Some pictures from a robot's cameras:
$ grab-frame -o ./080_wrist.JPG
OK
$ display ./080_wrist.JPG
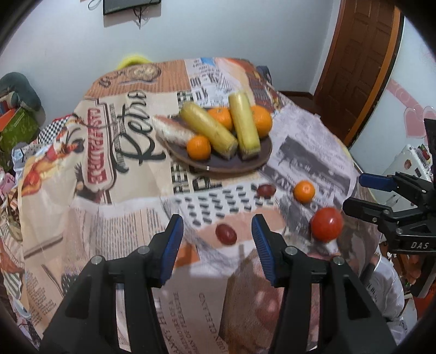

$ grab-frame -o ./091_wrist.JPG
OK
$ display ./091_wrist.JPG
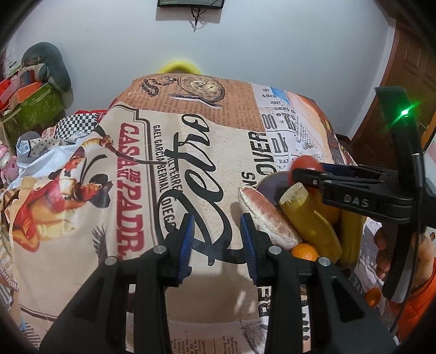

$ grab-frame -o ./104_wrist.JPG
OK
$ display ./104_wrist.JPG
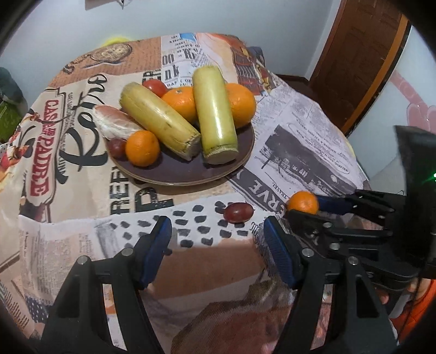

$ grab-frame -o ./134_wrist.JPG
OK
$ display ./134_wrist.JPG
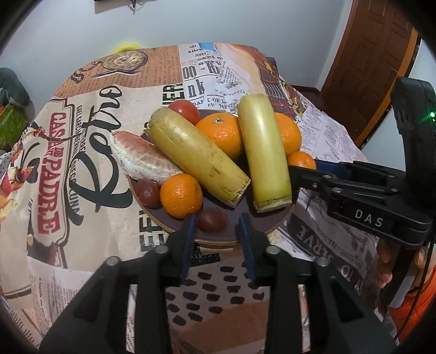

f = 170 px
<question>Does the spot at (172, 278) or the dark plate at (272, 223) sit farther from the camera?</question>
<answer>the dark plate at (272, 223)</answer>
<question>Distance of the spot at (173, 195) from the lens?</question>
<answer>4.8 inches</answer>
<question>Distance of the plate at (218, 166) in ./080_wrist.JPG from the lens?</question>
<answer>9.5 inches</answer>
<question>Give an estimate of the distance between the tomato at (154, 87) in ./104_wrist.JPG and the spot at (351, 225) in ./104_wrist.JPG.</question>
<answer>13.0 inches</answer>
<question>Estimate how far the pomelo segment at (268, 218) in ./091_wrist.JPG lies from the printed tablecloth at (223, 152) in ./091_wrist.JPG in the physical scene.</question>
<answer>6.1 inches</answer>
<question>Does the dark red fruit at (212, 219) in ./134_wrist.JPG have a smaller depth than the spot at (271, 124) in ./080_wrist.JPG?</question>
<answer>yes</answer>
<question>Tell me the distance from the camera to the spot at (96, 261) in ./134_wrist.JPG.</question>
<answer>4.4 inches</answer>
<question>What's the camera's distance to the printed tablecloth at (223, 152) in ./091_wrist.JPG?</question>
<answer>11.2 inches</answer>
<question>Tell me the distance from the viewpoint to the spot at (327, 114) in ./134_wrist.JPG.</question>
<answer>58.2 inches</answer>
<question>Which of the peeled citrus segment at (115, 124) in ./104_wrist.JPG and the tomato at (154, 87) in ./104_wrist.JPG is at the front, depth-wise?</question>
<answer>the peeled citrus segment</answer>
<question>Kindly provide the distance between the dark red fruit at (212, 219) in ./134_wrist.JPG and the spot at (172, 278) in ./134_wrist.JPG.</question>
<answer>2.6 inches</answer>
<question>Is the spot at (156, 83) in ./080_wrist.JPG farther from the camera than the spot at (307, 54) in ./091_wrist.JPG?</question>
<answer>no</answer>
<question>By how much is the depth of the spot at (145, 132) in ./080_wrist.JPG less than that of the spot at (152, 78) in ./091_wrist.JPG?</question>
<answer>1.9 inches</answer>
